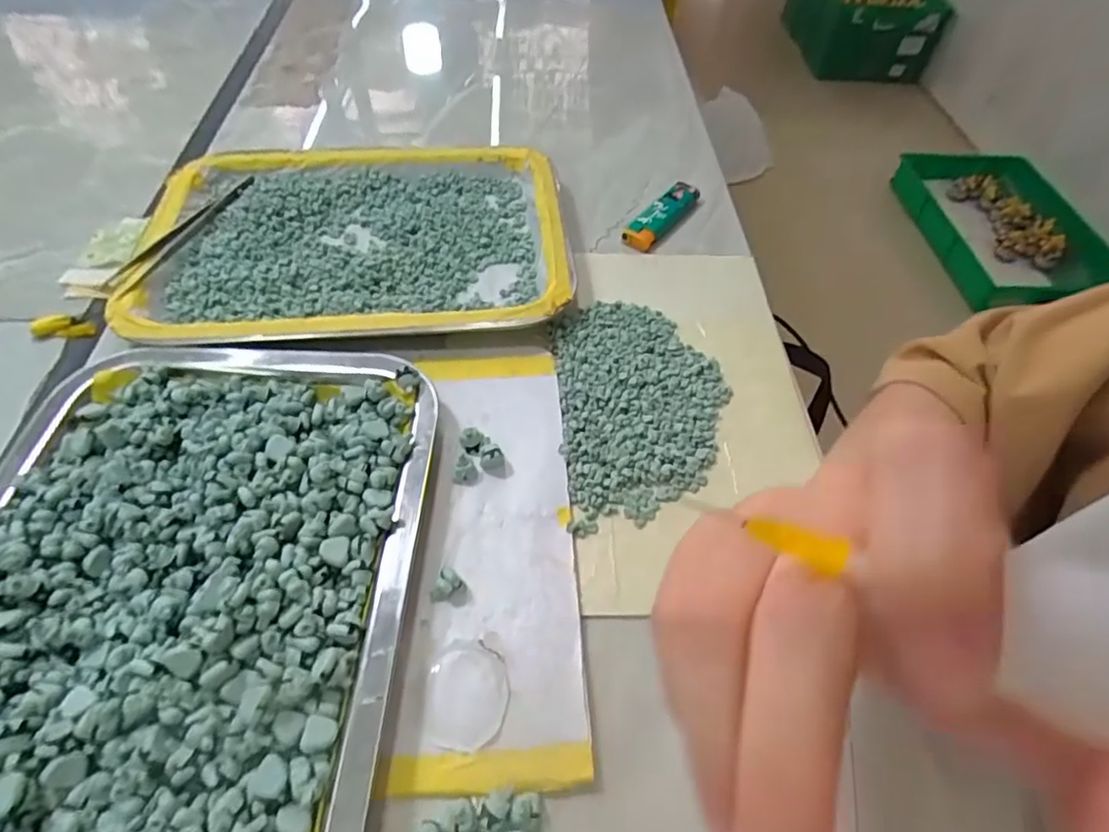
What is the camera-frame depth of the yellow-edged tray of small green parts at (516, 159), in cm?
38.4
